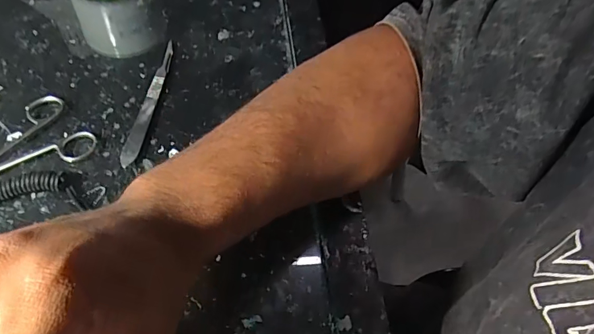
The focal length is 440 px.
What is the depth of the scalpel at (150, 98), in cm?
35.3
